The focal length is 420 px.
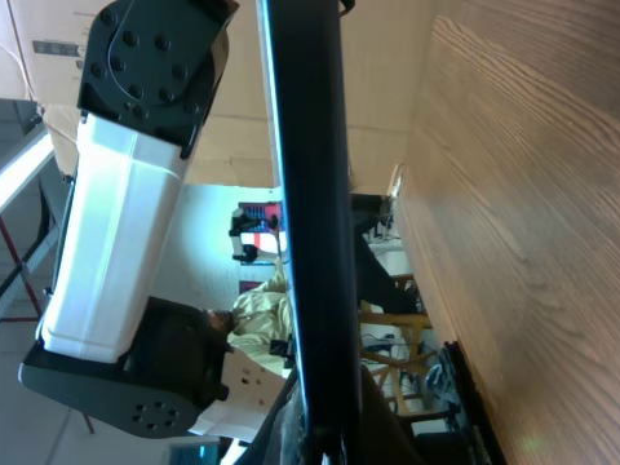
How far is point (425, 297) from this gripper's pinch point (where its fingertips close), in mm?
661

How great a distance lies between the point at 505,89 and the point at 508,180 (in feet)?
0.353

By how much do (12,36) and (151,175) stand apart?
0.726m

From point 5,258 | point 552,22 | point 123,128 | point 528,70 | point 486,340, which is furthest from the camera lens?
point 5,258

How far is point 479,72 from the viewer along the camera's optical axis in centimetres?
53.5

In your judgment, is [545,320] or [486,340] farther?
[486,340]

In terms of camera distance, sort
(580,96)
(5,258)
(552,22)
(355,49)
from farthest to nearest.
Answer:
1. (5,258)
2. (355,49)
3. (552,22)
4. (580,96)

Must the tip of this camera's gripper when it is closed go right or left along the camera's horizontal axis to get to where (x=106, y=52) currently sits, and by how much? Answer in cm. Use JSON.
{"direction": "left", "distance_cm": 9.8}

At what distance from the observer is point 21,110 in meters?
3.347

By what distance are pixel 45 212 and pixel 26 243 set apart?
1.021 ft

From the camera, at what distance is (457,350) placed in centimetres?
57.7

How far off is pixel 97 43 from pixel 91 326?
17.5cm

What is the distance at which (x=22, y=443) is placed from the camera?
3.947 metres

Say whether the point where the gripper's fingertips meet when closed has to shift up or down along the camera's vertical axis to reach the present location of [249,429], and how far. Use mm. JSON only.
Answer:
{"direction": "down", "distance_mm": 129}

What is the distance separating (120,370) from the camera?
0.997ft

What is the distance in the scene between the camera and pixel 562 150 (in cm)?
36.9

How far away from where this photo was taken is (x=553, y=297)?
1.240ft

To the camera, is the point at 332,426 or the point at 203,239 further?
the point at 203,239

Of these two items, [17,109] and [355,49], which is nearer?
[355,49]

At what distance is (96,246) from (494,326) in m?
0.431

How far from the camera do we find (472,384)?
533mm

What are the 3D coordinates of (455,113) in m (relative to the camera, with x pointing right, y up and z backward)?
(0.219, 0.180, -0.614)

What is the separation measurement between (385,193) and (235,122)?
35.4 centimetres

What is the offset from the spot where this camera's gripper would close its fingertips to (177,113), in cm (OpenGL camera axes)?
(-7.3, 9.4, -11.9)

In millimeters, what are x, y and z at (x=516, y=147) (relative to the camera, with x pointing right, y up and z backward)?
(228, 94, -446)

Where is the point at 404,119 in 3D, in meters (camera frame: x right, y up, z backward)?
(0.192, 0.227, -0.830)

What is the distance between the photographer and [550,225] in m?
0.384
